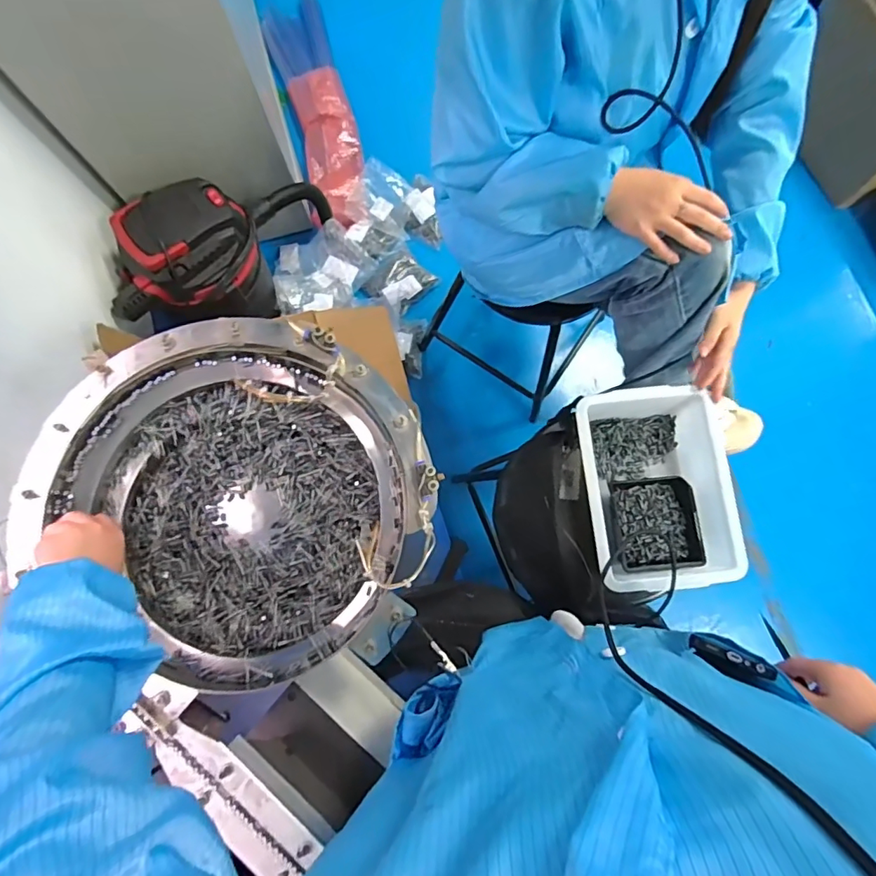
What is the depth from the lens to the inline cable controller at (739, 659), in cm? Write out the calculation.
Edge pixels: (689, 636), (772, 682)
Actual size parallel to the image plane ≈ 9.1 cm
Size in the image = sqrt((772 - 689)^2 + (682 - 636)^2) = 95 px
Focal length ≈ 510 px
Depth = focal length * actual size / size in the image = 510 * 9.1 / 95 = 48.9 cm
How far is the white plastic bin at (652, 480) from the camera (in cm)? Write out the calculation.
Edge pixels: (640, 387), (678, 590)
Actual size parallel to the image plane ≈ 31.3 cm
Size in the image = sqrt((678 - 640)^2 + (590 - 387)^2) = 207 px
Depth = focal length * actual size / size in the image = 510 * 31.3 / 207 = 77.1 cm
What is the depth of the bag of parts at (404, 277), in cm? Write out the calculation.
Edge pixels: (410, 252), (368, 296)
Actual size parallel to the image plane ≈ 16.1 cm
Size in the image = sqrt((410 - 368)^2 + (296 - 252)^2) = 61 px
Depth = focal length * actual size / size in the image = 510 * 16.1 / 61 = 134.6 cm
